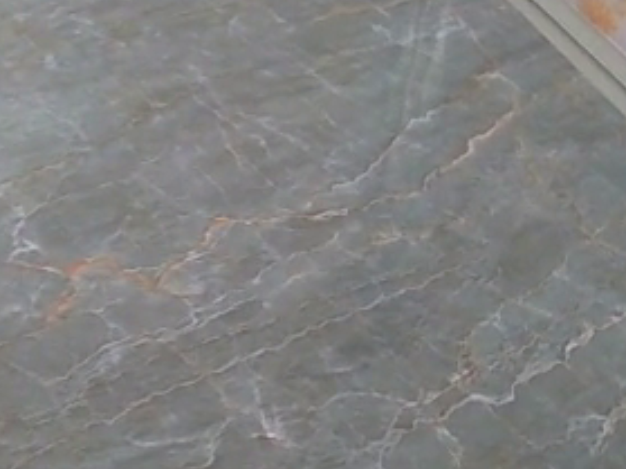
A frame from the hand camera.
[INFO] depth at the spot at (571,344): 26 centimetres
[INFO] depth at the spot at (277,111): 33 centimetres
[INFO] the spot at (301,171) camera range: 31 centimetres
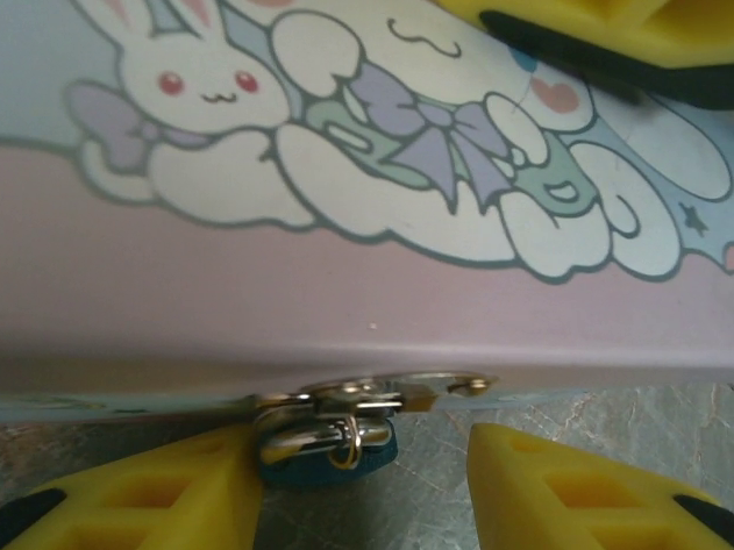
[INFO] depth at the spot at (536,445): 8 centimetres
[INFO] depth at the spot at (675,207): 7 centimetres
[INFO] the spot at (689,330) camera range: 6 centimetres
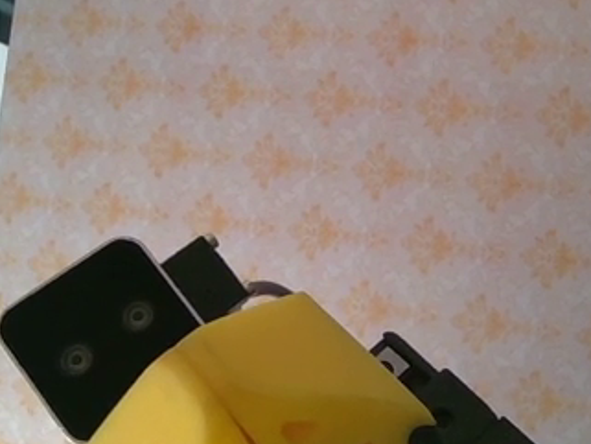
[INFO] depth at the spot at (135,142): 83 centimetres
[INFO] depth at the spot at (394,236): 74 centimetres
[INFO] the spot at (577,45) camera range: 70 centimetres
